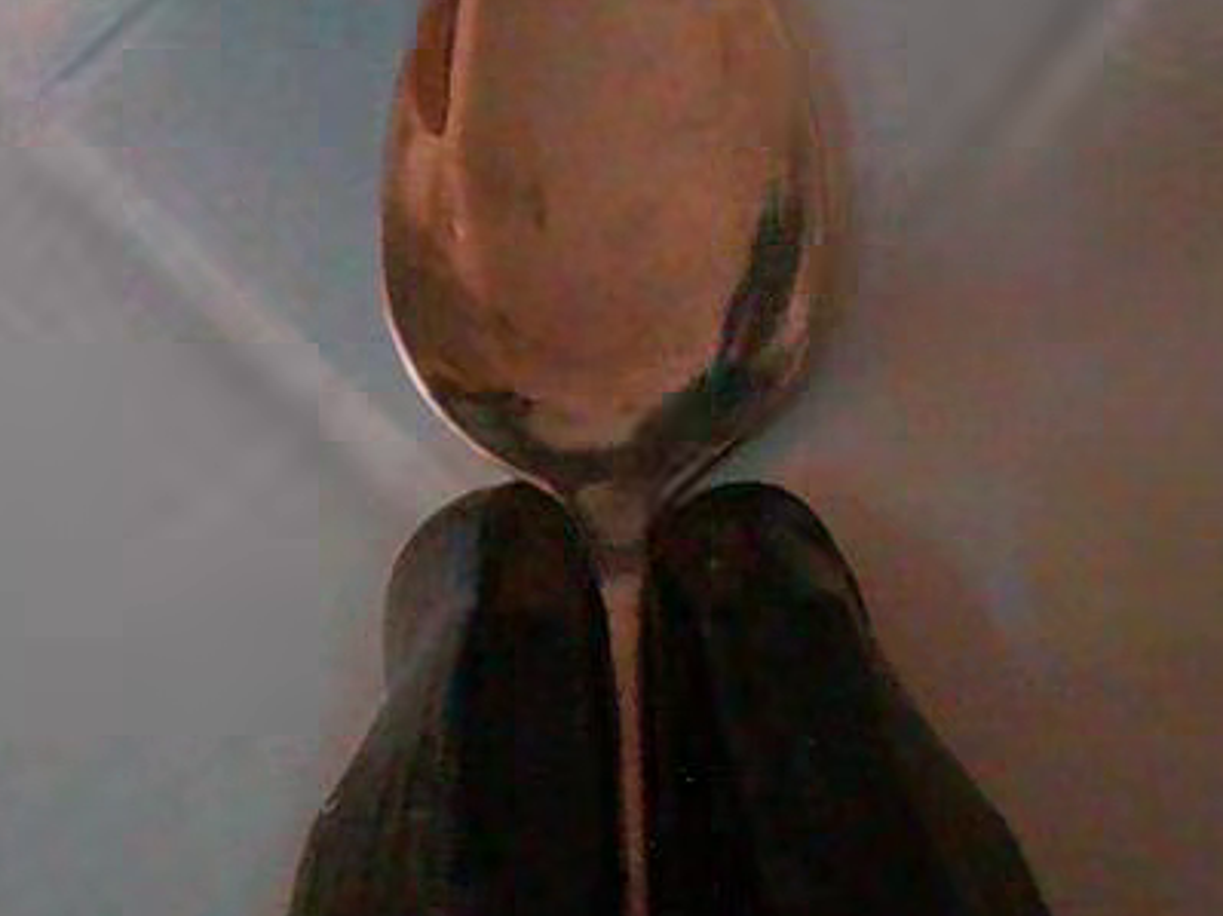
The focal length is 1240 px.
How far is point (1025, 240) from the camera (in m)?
0.109
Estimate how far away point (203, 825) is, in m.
0.103
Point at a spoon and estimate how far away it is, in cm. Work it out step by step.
Pixel: (608, 212)
Opposite edges: (411, 372), (768, 414)
Size in the image = √((768 - 411)² + (414 - 372)²) = 359 px
Real size ≈ 3.5 cm
Distance from the camera = focal length × real size / size in the image = 1240 × 3.5 / 359 = 12.1 cm
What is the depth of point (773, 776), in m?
0.065
